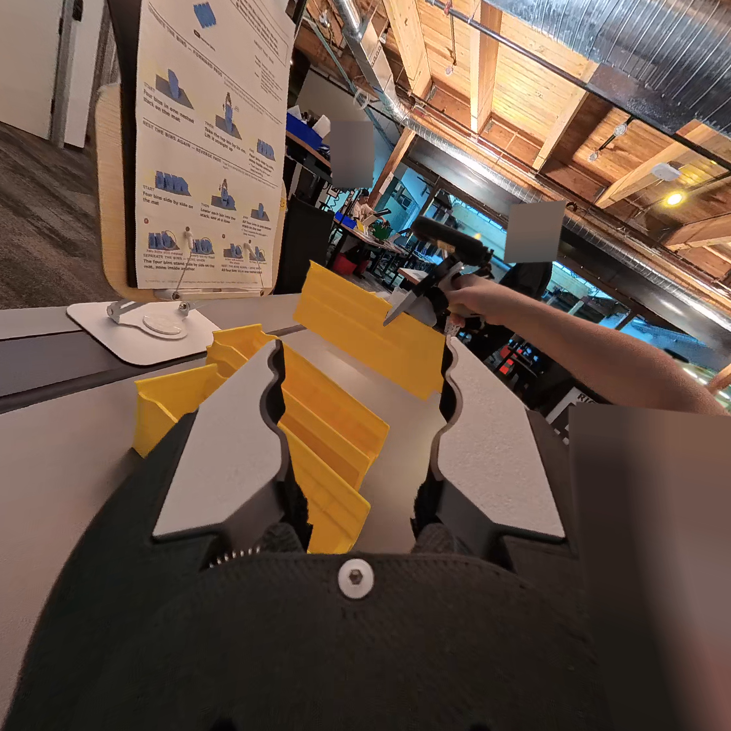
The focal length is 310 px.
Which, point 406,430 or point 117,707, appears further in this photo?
point 406,430

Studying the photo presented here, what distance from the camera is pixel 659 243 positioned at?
4.97 metres

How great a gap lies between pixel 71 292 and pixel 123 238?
1.69m

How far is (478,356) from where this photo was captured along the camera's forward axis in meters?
2.50

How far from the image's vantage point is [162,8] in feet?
1.07

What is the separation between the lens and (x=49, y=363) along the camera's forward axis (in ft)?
1.32

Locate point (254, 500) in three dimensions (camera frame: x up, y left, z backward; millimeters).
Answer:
(-29, 24, -67)

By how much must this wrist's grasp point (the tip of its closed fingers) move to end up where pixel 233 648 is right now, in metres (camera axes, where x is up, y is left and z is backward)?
(-0.054, 0.018, 0.110)

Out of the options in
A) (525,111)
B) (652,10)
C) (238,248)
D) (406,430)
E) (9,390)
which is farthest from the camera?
(525,111)

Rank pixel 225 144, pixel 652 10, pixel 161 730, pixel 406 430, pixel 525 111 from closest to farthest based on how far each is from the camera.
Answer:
pixel 161 730, pixel 225 144, pixel 406 430, pixel 652 10, pixel 525 111

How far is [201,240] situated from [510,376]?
2.79 m

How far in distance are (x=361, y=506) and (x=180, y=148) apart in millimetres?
502

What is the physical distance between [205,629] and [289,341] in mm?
795

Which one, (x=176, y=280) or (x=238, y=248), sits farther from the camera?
(x=238, y=248)

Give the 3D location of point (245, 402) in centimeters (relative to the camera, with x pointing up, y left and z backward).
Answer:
(-1.1, 3.7, -9.3)

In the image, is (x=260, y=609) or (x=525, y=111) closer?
(x=260, y=609)

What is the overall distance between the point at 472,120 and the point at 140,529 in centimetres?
659.8

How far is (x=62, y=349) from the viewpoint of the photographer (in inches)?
16.87

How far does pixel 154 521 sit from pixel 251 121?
60.3 centimetres

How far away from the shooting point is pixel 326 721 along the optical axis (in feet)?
0.12

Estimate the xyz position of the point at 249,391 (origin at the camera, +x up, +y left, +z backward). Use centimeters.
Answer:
(-0.8, 3.7, -9.8)

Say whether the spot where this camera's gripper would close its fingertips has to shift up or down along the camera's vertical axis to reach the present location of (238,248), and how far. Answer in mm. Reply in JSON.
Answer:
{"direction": "up", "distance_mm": 190}

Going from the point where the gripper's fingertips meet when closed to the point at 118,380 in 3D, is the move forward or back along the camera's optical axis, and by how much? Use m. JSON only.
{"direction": "forward", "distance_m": 0.286}

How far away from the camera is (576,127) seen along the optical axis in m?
4.19

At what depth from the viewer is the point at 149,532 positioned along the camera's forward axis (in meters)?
0.06

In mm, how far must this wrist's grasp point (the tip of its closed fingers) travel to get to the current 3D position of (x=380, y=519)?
432

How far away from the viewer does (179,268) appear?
43.5 cm
